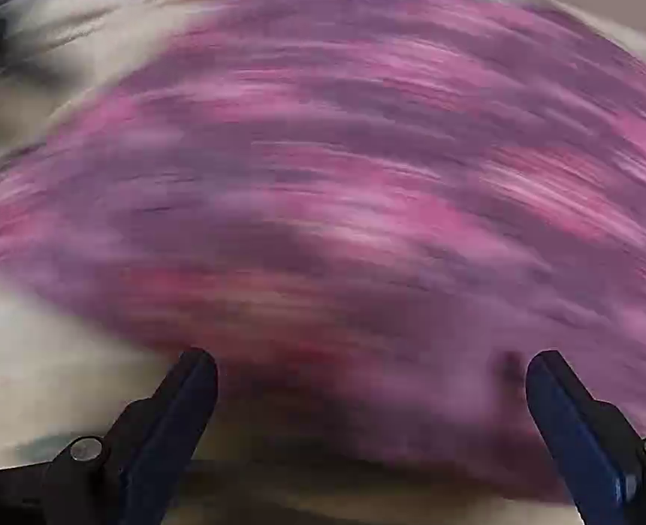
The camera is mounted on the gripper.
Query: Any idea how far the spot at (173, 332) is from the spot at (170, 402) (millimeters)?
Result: 61
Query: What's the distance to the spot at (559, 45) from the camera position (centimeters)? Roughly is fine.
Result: 22
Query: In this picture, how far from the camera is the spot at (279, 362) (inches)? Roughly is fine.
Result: 5
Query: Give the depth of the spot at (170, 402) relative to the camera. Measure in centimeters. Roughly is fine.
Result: 9
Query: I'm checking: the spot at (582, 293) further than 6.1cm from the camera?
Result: Yes.
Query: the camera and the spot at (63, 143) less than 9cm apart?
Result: No.
